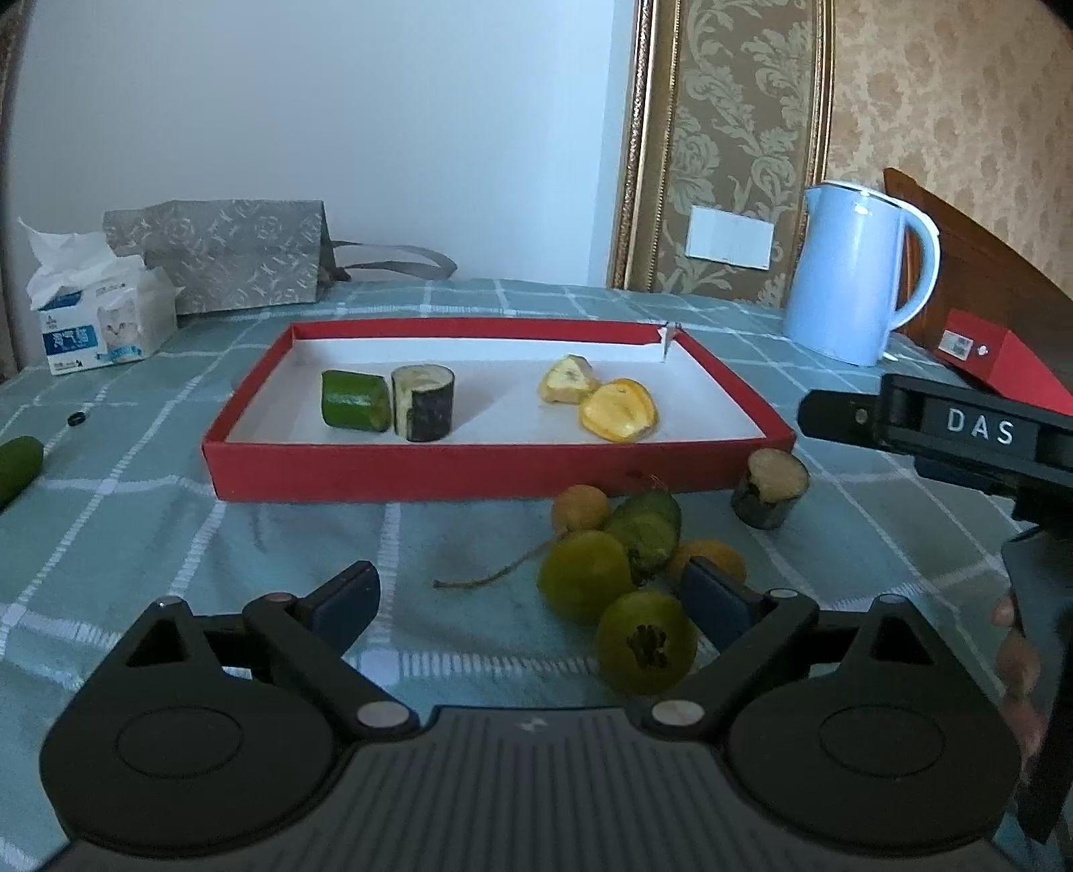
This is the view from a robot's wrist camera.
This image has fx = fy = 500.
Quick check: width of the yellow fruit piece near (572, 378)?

about 3.8 cm

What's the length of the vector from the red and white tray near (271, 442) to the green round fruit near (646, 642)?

about 23.3 cm

